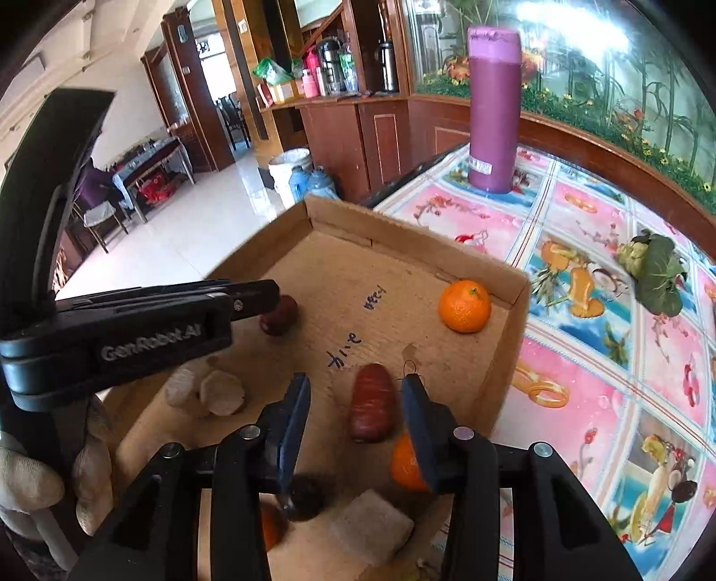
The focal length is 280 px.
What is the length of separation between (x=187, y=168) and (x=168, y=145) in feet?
1.50

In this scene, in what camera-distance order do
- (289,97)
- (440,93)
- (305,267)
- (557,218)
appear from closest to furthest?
(305,267) < (557,218) < (440,93) < (289,97)

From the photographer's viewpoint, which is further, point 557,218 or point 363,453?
point 557,218

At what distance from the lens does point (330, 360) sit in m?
0.17

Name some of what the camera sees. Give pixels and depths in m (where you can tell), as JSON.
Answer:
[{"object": "tall purple cylinder", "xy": [492, 107], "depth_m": 0.214}, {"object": "leafy green vegetable", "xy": [656, 268]}, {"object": "beige block", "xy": [372, 532], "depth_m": 0.089}, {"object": "flowered tablecloth", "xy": [582, 358], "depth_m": 0.148}]

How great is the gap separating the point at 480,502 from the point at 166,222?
3134mm

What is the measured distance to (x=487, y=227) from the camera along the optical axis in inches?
9.89

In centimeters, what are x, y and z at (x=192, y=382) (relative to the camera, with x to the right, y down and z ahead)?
(-10.2, 4.7, 14.8)

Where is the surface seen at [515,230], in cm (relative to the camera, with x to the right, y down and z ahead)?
(16.9, -8.2, 24.3)

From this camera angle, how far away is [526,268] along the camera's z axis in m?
0.21

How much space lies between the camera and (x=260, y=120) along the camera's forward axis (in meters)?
1.58

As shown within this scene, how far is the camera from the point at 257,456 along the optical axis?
68 mm

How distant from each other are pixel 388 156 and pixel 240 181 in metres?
1.91

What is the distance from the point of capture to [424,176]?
1.035ft

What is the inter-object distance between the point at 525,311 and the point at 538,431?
75 millimetres

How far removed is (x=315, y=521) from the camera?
0.372 ft

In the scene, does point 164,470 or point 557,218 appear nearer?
point 164,470

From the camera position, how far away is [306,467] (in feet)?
0.44
